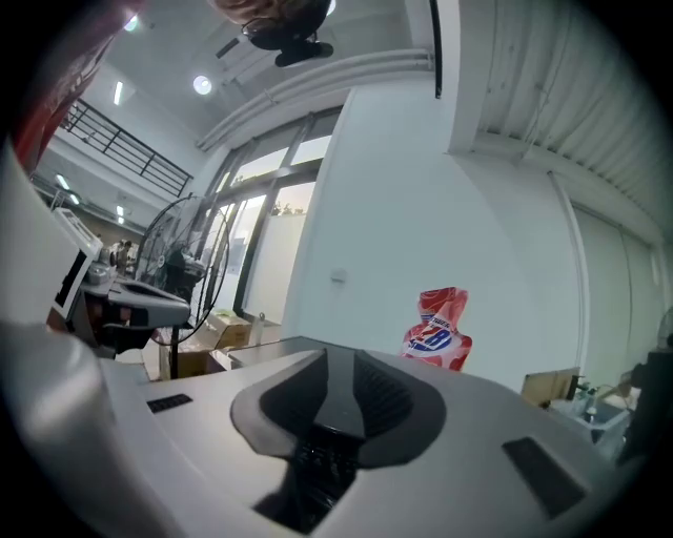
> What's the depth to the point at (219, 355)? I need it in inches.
12.9 in
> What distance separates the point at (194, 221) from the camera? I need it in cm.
293.2 cm
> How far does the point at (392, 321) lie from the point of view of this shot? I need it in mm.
927 mm
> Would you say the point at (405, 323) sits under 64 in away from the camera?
yep
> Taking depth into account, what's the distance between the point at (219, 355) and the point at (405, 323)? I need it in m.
0.918 m
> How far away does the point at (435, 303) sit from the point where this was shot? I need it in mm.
320 mm
